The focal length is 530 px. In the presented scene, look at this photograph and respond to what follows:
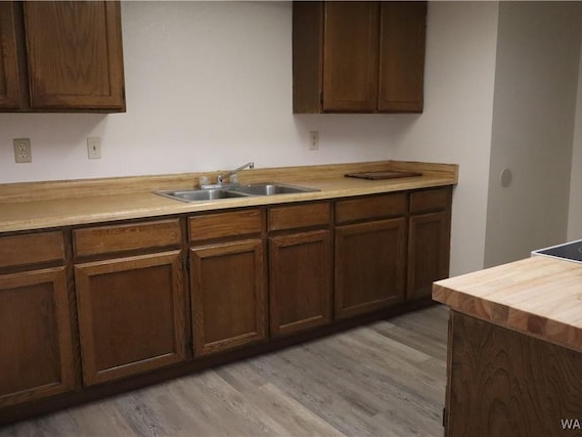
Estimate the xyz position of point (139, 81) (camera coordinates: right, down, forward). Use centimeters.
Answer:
(-82, -74, 286)

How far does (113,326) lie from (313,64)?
1918mm

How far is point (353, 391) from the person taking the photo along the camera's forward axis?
247 cm

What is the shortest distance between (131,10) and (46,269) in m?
1.44

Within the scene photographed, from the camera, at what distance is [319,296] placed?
3.00 metres

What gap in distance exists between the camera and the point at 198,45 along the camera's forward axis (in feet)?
9.96

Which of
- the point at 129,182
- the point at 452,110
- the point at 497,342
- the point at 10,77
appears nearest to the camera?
the point at 497,342

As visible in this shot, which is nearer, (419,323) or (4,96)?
(4,96)

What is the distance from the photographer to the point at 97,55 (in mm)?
2431

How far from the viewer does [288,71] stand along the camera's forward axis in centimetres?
340

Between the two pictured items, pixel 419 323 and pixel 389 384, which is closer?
pixel 389 384

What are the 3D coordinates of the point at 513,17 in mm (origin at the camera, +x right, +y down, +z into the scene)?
(1363, -1226, 3249)

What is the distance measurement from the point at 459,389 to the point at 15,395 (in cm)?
180

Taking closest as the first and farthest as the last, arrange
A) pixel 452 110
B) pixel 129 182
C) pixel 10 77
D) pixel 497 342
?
pixel 497 342, pixel 10 77, pixel 129 182, pixel 452 110

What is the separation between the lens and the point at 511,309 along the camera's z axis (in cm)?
108

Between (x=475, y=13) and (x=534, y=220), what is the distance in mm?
1446

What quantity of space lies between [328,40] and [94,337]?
210cm

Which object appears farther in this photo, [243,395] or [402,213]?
[402,213]

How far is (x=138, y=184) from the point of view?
9.56 ft

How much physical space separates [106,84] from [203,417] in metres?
1.56

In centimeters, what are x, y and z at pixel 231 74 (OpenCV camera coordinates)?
(-35, -86, 318)

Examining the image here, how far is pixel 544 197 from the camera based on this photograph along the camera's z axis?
372 centimetres

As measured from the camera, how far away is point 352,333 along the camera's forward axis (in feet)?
10.4
